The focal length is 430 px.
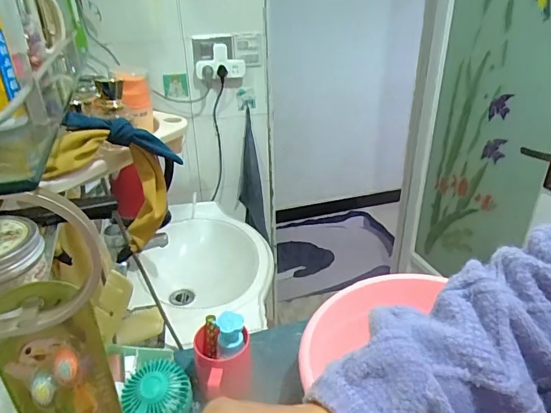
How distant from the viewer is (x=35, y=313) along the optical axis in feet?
0.92

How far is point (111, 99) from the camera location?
1.540 ft

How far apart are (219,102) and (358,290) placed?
82.5 cm

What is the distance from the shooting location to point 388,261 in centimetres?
227.8

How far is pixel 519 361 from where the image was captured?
256 mm

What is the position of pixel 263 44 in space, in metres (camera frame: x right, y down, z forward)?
(-0.035, -0.485, 1.300)

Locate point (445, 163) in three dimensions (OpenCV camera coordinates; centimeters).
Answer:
(57.7, -14.6, 146.6)

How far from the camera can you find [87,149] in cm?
40.9

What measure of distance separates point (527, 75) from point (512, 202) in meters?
0.38

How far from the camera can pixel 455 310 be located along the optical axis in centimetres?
27.9

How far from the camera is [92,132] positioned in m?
0.41

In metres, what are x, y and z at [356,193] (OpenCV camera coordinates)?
(0.511, -0.085, 2.731)

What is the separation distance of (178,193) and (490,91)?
995 mm

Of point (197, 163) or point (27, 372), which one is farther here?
point (197, 163)

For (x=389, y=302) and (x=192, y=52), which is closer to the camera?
(x=389, y=302)

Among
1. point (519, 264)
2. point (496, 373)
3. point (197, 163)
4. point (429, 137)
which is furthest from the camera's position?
point (429, 137)

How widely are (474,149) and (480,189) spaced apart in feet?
0.45

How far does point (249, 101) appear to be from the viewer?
130.7cm

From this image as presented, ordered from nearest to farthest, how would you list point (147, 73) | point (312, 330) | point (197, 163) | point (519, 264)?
point (519, 264)
point (312, 330)
point (147, 73)
point (197, 163)

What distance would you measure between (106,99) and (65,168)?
0.11m

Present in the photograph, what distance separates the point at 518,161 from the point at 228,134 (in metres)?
0.89

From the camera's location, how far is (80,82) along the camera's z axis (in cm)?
53.5
